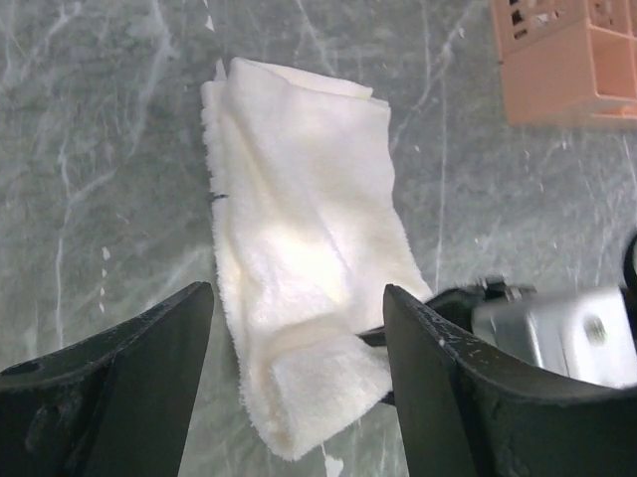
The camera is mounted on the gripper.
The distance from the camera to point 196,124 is twenty-eight centimetres.
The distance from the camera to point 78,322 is twenty-three centimetres.
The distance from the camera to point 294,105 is twenty-nine centimetres.
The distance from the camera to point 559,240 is forty-nine centimetres.
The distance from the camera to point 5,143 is twenty-two centimetres.
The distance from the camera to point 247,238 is twenty-six centimetres.
